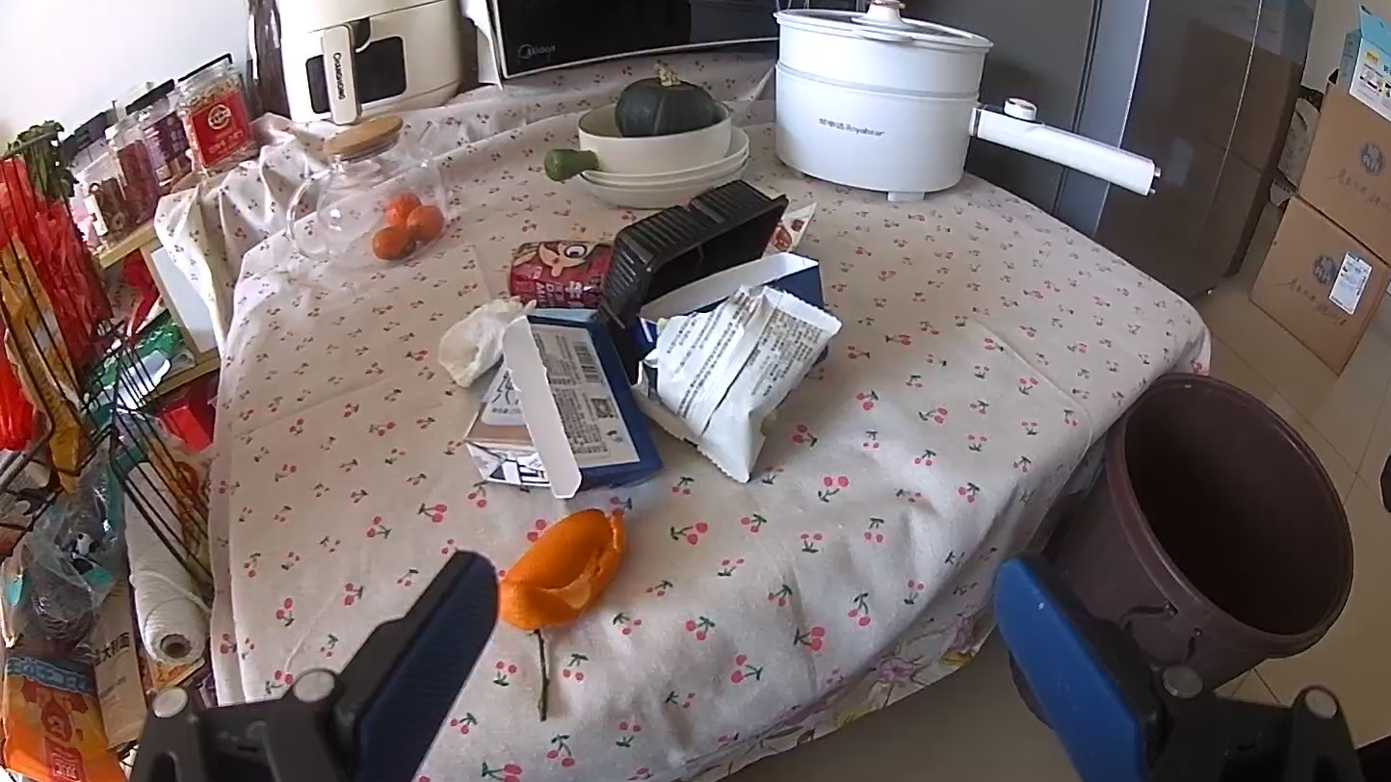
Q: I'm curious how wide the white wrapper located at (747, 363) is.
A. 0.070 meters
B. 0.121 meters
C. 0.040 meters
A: A. 0.070 meters
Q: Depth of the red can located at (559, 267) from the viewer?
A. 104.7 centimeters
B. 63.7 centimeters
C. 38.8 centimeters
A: C. 38.8 centimeters
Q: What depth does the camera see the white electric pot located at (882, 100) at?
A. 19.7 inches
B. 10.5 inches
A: A. 19.7 inches
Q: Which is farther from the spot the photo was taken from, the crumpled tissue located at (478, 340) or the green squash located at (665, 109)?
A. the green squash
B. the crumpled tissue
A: A. the green squash
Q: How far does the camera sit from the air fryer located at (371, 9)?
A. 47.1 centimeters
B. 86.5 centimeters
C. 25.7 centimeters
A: A. 47.1 centimeters
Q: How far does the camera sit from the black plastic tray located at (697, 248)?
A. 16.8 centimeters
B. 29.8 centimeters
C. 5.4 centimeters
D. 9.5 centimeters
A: B. 29.8 centimeters
